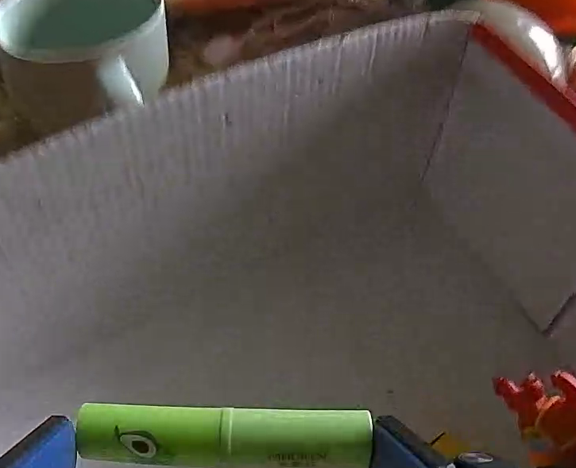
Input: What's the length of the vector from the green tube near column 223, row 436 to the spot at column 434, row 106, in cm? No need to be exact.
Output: ~18 centimeters
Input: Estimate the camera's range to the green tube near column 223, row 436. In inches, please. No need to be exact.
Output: ~6 inches
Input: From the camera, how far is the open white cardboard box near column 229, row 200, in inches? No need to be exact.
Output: ~9 inches
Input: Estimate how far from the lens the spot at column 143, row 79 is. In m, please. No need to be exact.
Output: ~0.27 meters
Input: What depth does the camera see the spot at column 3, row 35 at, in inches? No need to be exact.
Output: ~10 inches
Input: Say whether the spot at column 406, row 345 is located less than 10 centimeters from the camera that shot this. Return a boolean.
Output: False
